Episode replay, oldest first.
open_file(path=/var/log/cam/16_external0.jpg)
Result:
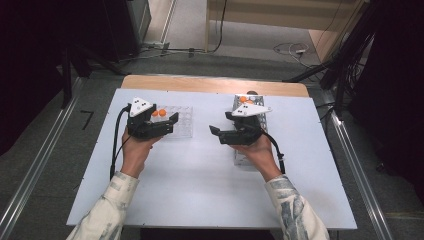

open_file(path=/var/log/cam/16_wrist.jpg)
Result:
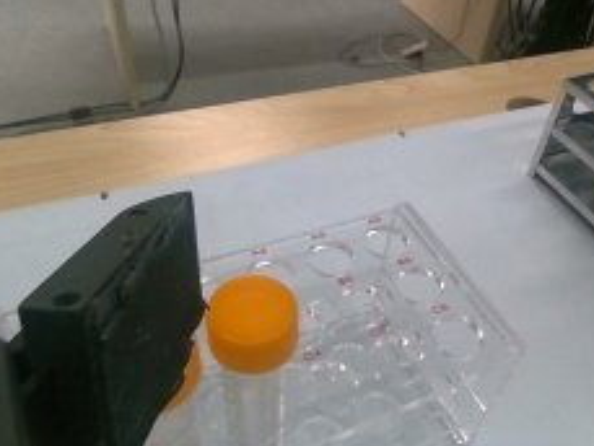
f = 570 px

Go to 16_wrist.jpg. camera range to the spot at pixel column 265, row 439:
16cm.
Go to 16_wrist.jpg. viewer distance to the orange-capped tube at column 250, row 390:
14cm.
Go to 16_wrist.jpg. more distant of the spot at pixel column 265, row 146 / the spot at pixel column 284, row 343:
The spot at pixel column 265, row 146.
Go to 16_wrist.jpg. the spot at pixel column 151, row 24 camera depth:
195cm.
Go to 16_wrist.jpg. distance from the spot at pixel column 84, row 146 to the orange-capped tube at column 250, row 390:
31cm.
